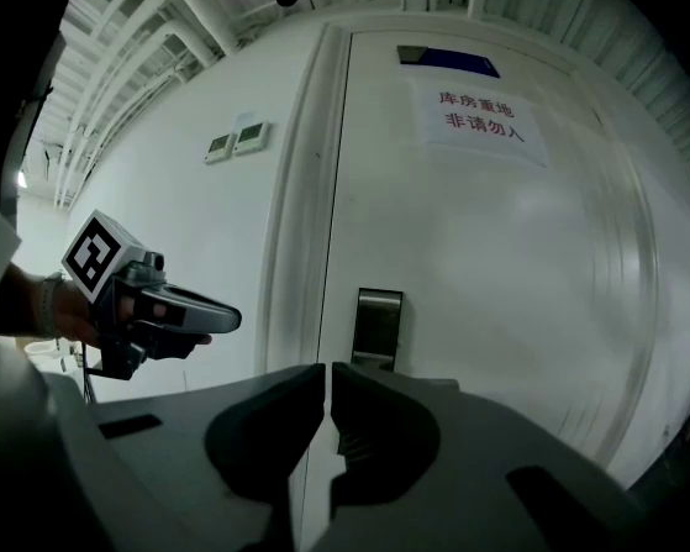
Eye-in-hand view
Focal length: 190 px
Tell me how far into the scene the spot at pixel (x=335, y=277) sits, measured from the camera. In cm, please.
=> 31.2 centimeters
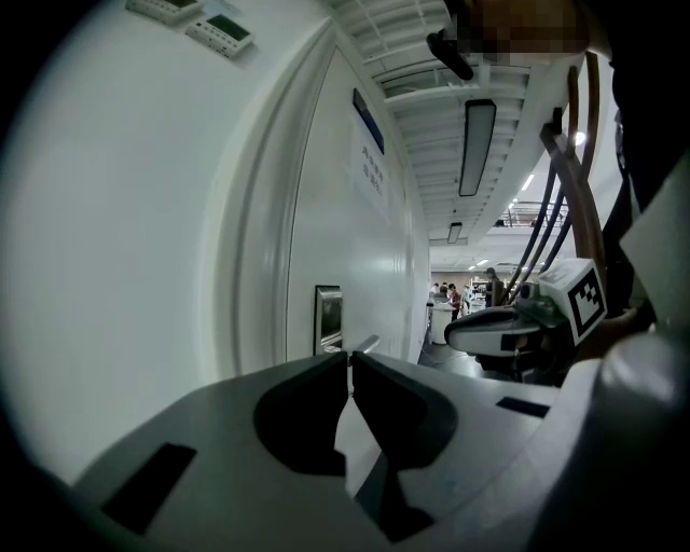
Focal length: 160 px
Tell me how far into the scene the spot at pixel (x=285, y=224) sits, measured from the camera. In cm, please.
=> 20.9 centimeters
